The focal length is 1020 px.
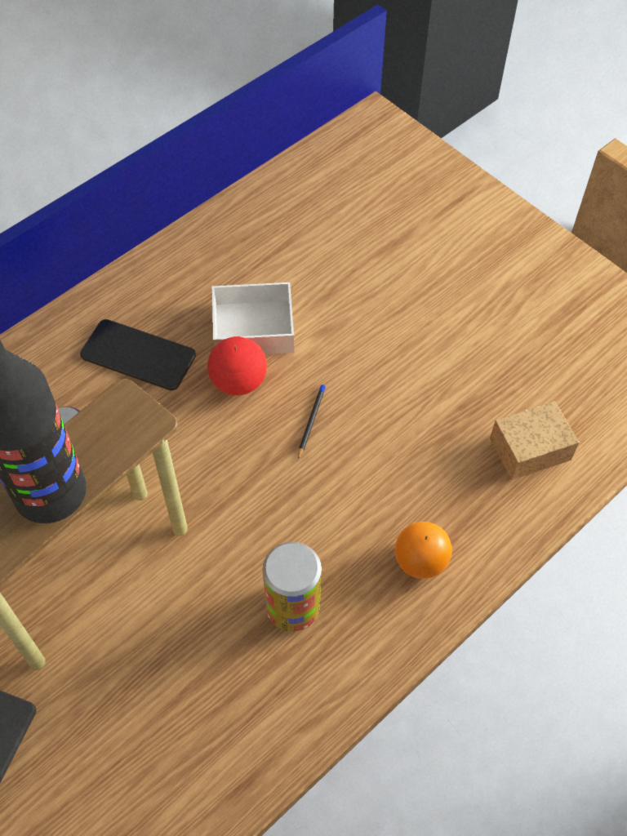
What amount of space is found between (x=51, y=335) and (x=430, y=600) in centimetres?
65.3

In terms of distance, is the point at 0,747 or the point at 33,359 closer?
the point at 0,747

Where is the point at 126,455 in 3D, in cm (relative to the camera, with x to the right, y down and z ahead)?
(-19.9, 3.9, 108.7)

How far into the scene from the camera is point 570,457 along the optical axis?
134.9cm

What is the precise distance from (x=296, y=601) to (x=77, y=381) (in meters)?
0.486

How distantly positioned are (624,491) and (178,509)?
4.251ft

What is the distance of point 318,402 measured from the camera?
1.396m

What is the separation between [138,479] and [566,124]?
1996mm

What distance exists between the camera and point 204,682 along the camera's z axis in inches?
47.27

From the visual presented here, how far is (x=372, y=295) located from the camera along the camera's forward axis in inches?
59.12

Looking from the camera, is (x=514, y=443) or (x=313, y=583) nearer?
(x=313, y=583)

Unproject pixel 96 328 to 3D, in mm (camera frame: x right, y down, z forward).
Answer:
(-308, -127, 1457)

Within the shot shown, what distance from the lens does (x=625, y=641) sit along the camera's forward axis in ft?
6.726

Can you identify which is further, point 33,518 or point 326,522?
point 326,522

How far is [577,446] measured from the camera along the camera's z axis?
1326 mm

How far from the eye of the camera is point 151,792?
3.727 ft

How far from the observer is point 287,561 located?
1.149 m
